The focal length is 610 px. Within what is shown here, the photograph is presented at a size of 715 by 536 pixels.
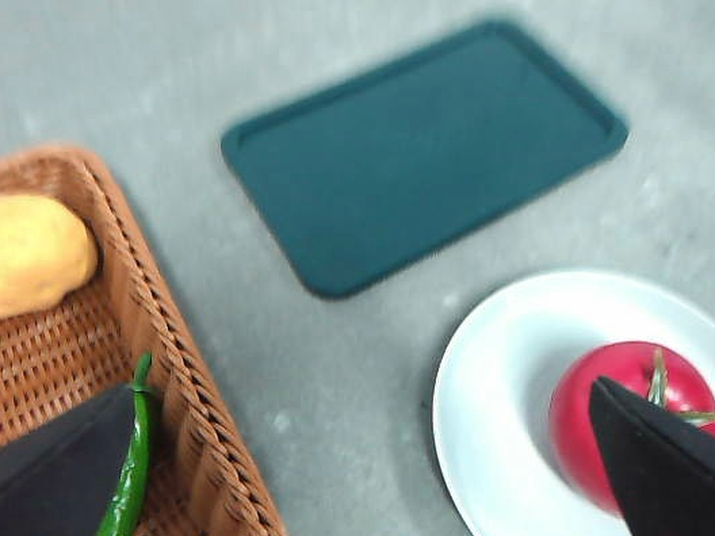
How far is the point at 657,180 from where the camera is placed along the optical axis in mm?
434

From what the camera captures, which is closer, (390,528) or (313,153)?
(390,528)

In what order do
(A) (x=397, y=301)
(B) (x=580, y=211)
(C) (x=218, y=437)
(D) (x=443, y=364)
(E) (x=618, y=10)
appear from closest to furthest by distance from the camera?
(C) (x=218, y=437) → (D) (x=443, y=364) → (A) (x=397, y=301) → (B) (x=580, y=211) → (E) (x=618, y=10)

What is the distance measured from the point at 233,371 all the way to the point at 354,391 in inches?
2.79

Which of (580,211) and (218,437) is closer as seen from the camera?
(218,437)

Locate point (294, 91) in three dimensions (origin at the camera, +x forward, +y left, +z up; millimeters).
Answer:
(480, 49, 139)

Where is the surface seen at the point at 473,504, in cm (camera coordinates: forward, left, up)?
(31.6, -5.9, -12.0)

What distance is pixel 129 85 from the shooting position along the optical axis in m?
0.484

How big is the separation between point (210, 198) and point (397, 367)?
6.94 inches

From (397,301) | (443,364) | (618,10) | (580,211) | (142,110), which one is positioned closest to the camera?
(443,364)

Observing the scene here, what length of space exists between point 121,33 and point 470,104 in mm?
298

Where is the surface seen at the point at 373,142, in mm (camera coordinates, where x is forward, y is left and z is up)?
(448, -11, 92)

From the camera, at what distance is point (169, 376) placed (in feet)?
0.983

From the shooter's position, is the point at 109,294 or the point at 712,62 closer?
the point at 109,294

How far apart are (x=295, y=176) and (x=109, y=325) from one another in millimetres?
157

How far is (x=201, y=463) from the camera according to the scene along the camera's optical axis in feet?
0.938

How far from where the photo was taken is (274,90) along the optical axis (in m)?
0.481

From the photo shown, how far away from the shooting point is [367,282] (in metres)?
0.384

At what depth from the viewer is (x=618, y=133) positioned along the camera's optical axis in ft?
1.459

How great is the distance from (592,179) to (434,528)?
10.30 inches

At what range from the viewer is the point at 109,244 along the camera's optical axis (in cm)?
34.3

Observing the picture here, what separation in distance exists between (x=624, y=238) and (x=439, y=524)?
22.2 cm

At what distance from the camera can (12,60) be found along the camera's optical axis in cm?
49.8
